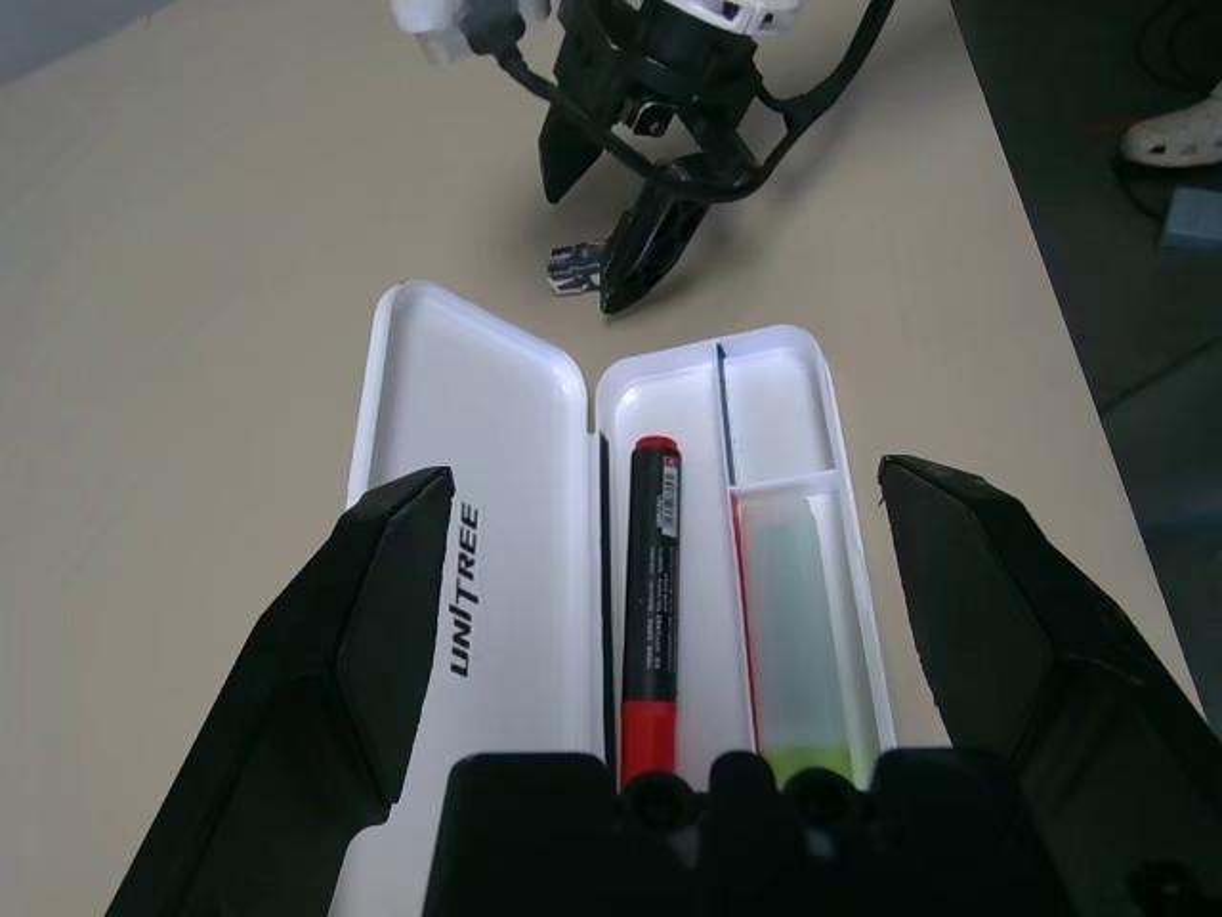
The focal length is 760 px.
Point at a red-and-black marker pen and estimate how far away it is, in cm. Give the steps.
Position in the image: (652, 610)
Edges: (628, 610), (677, 610)
Apparent span = 677 - 628 = 49 px
True span ≈ 1.6 cm
Depth = focal length * true span / apparent span = 760 * 1.6 / 49 = 24.8 cm
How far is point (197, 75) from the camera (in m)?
0.563
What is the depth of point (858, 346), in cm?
28.4
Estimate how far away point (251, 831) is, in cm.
7.0
